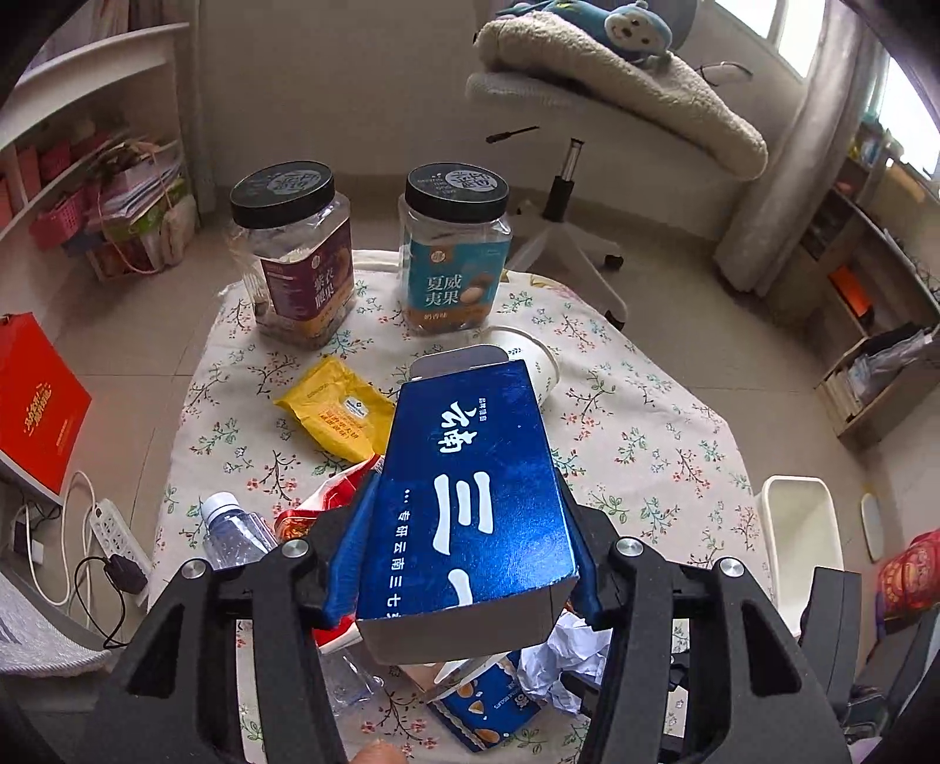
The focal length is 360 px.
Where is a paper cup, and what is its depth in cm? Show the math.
Location: (517, 343)
Opposite edges: (496, 326), (553, 387)
Size in pixels = √((553 - 496)² + (387 - 326)²) = 83 px
Real size ≈ 7.7 cm
Depth = focal length × real size / size in pixels = 360 × 7.7 / 83 = 33.4 cm
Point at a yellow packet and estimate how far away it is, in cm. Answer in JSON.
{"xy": [338, 406], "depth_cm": 30.7}
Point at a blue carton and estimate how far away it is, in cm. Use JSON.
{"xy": [468, 569], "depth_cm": 8.2}
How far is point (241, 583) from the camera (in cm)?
6.6
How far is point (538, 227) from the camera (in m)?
0.82
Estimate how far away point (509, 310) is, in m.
0.42
